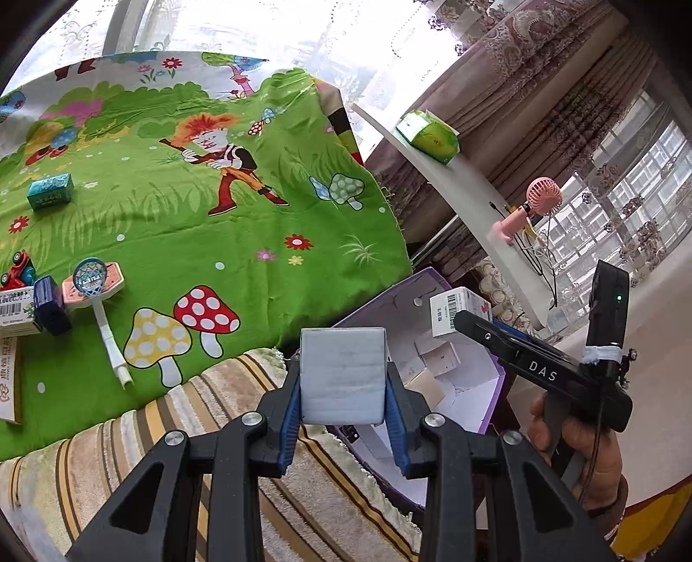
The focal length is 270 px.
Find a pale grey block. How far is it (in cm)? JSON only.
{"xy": [342, 362], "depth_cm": 10.4}
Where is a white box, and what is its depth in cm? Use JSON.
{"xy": [445, 305], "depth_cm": 23.1}
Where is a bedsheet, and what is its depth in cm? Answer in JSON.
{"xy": [234, 205], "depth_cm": 30.5}
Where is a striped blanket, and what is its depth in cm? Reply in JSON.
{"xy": [328, 512], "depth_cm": 11.5}
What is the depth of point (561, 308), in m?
1.21
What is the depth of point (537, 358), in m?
0.13
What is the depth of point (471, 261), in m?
1.41
